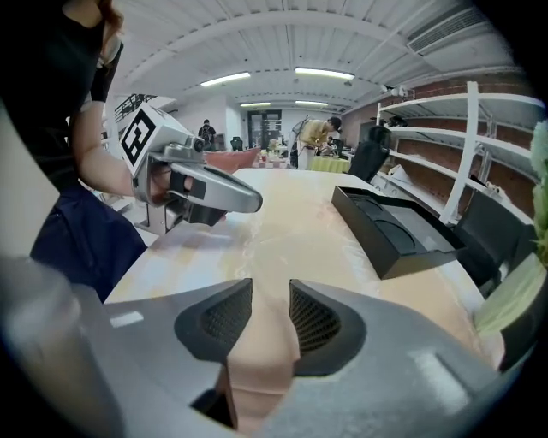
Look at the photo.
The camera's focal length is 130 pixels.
depth to the point at column 251, row 150 ... 1187 mm
dist the point at column 347, row 171 to the point at column 294, row 209 ... 1918 mm
the point at column 347, row 171 or the point at column 294, row 209 farther away ... The point at column 347, row 171
closest between the point at column 280, row 190 and the point at column 208, row 274 ... The point at column 208, row 274
depth of the point at column 158, row 186 ... 127 mm
